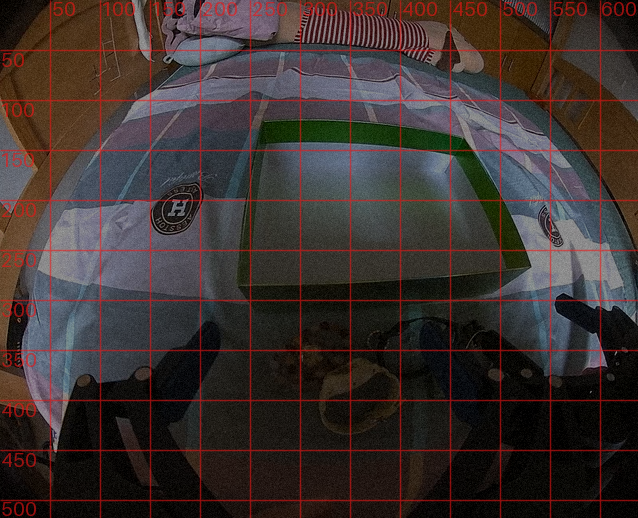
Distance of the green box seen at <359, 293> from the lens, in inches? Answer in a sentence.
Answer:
The depth of the green box seen at <359, 293> is 7.2 in.
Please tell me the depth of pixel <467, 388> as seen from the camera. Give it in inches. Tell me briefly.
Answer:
Measured from the camera, pixel <467, 388> is 2.4 in away.
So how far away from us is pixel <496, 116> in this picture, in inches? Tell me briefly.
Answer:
The camera sees pixel <496, 116> at a depth of 19.7 in.
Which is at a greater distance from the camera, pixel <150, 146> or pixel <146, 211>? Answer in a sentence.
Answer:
As for pixel <150, 146> and pixel <146, 211>, the farther away is pixel <150, 146>.
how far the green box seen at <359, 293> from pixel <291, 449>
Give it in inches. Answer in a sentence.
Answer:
The segment joining the green box seen at <359, 293> and pixel <291, 449> has a length of 5.9 in.
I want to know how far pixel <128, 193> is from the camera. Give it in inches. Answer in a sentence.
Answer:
The distance from the camera to pixel <128, 193> comes out to 11.0 in.
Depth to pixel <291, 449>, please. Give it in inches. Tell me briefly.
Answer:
The distance from the camera to pixel <291, 449> is 6.3 in.
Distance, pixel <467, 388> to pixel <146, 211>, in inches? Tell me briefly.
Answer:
The distance from pixel <467, 388> to pixel <146, 211> is 14.1 in.
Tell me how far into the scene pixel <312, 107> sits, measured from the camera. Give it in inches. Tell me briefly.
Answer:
The picture puts pixel <312, 107> at a depth of 15.7 in.
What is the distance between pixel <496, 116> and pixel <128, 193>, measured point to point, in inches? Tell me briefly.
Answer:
Pixel <496, 116> and pixel <128, 193> are 35.5 in apart.
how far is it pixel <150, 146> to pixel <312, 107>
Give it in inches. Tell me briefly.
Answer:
The estimated distance from pixel <312, 107> to pixel <150, 146> is 12.2 in.
